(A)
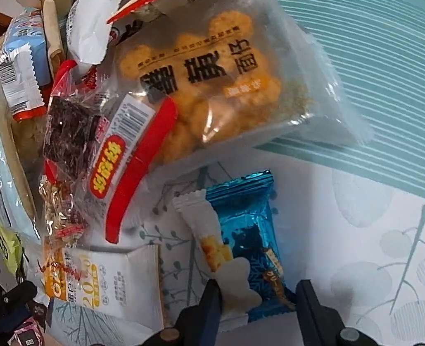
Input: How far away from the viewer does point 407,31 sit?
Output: 9.6 centimetres
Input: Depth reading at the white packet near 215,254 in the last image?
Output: 10.8 centimetres
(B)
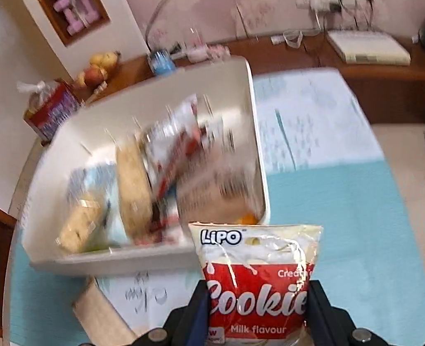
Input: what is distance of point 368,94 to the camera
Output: 88.8 centimetres
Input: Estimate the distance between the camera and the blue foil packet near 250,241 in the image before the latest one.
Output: 10.5 centimetres
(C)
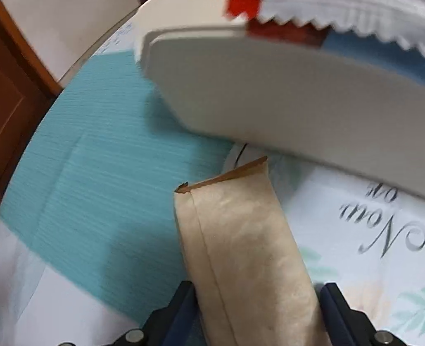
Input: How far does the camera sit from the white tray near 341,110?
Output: 8.9 centimetres
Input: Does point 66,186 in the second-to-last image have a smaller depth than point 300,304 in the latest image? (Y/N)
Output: N
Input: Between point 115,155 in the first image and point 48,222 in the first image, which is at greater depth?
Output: point 48,222 in the first image
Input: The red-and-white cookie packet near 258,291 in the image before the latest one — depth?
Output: 10.0 centimetres
